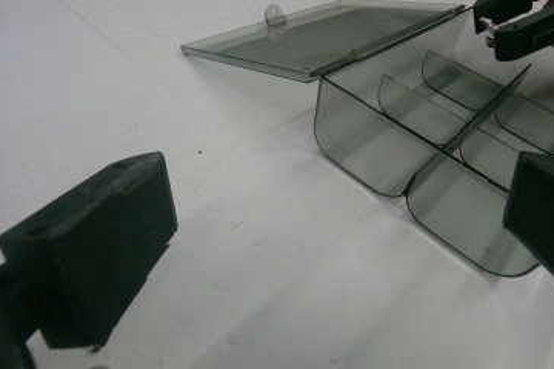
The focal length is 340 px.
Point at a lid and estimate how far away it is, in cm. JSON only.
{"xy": [297, 46], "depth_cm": 26.4}
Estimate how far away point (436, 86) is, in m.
0.256
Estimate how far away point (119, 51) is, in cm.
22.3
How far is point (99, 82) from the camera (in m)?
0.198
